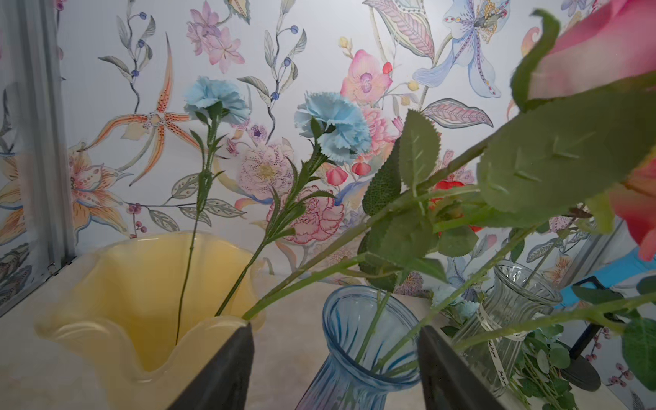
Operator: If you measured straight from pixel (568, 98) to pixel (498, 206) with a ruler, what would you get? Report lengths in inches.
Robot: 1.7 inches
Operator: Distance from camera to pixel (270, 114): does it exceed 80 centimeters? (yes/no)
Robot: no
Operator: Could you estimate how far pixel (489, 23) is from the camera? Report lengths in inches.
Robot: I'd say 17.6 inches.
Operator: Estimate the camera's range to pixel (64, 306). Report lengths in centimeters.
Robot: The depth is 17.7 centimeters.
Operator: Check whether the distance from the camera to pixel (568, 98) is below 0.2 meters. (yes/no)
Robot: yes
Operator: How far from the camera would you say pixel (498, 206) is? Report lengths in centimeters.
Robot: 10.3 centimeters, roughly.
